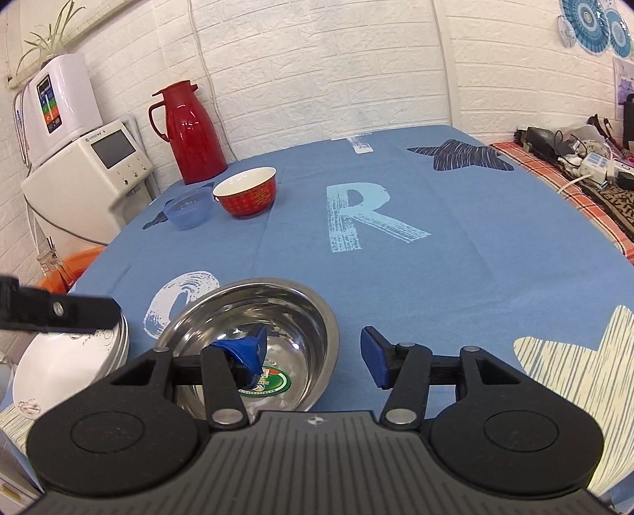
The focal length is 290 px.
Estimate the distance from the camera to the spot at [492, 266].
A) 1184 millimetres B) 262 millimetres C) 557 millimetres D) 124 millimetres

B

Check: the spot at [314, 93] nearer than 320 millimetres to camera?
A) No B) Yes

A

Give an estimate of the distance between the spot at [482, 440] and the spot at [492, 266].
A) 266 millimetres B) 548 millimetres C) 1128 millimetres

A

